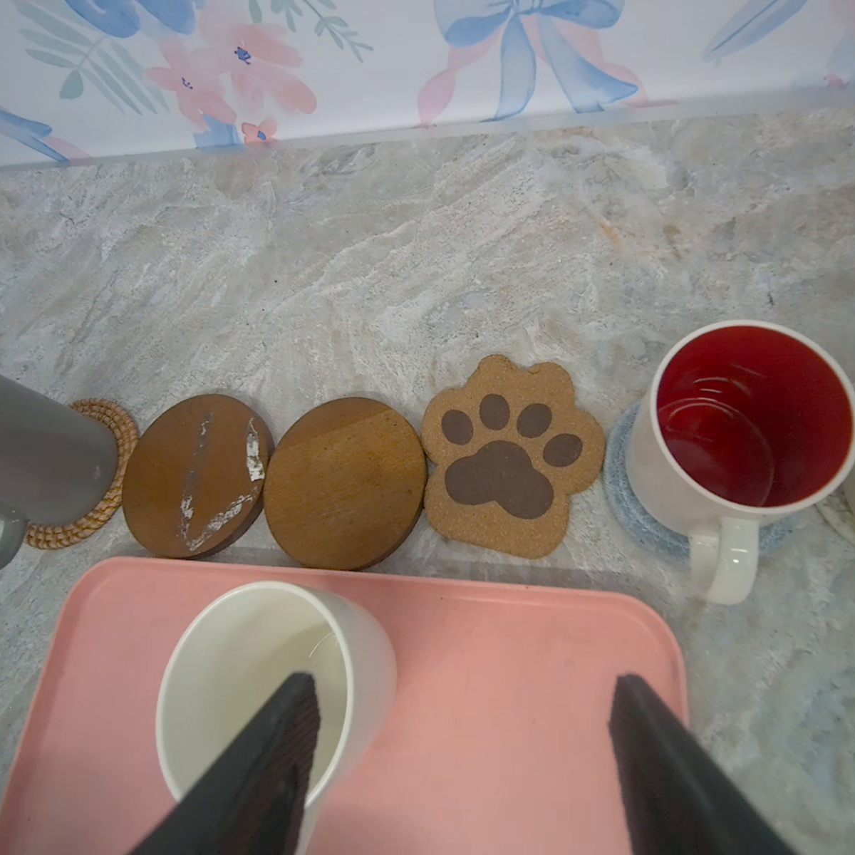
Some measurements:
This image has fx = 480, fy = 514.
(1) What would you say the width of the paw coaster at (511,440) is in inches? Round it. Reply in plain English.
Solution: The breadth of the paw coaster at (511,440) is about 4 inches.
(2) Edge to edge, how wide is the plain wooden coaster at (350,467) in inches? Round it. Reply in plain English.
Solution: For the plain wooden coaster at (350,467), the width is 4 inches.
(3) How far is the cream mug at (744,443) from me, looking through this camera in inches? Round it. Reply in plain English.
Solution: The z-distance from the camera to the cream mug at (744,443) is 11 inches.
